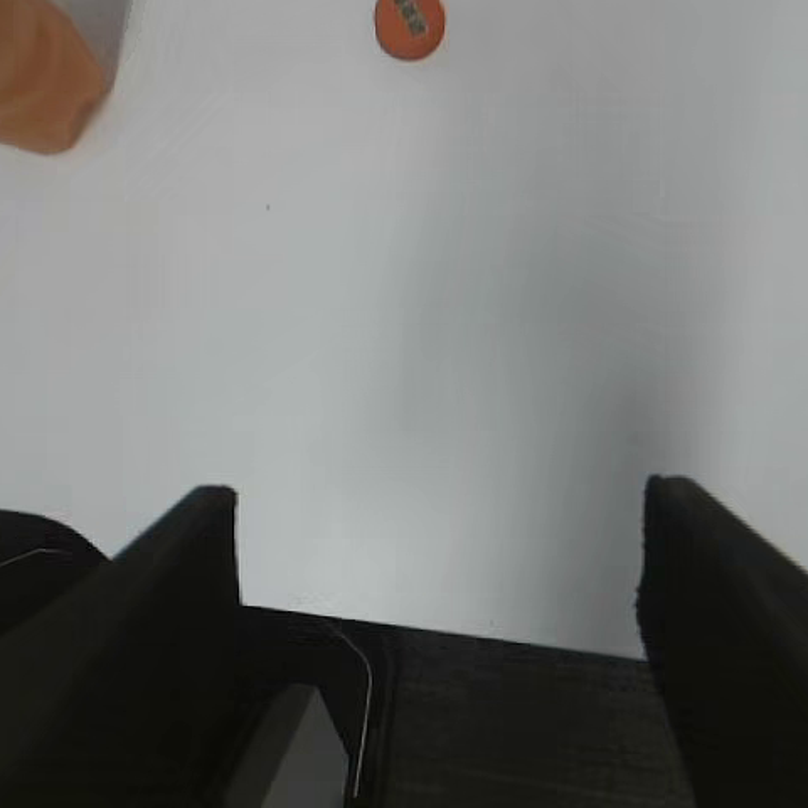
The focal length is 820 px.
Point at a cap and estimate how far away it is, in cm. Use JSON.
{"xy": [411, 26], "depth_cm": 35.0}
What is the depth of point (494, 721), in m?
1.07
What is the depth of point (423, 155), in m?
0.35
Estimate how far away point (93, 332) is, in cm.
34.3
